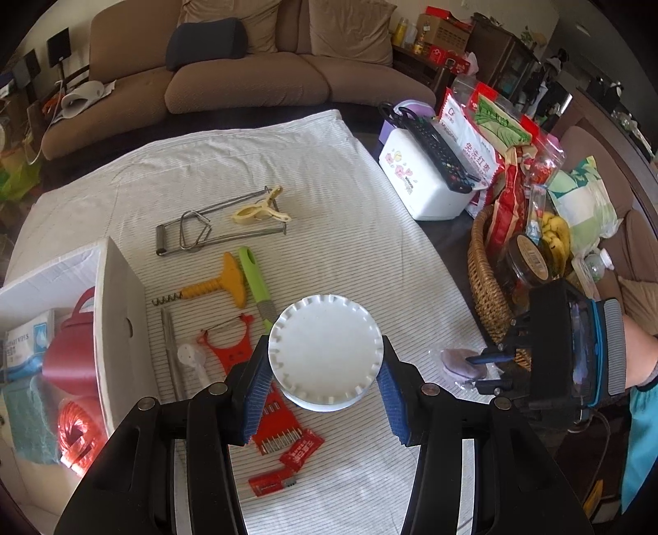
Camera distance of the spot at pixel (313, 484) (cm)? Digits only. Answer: 19.7
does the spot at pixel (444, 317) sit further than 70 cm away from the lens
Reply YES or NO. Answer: NO
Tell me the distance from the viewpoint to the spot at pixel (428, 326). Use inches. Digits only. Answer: 12.6
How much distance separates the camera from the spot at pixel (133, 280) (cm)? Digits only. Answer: 23.5
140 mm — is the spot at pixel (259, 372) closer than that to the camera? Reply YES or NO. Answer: YES
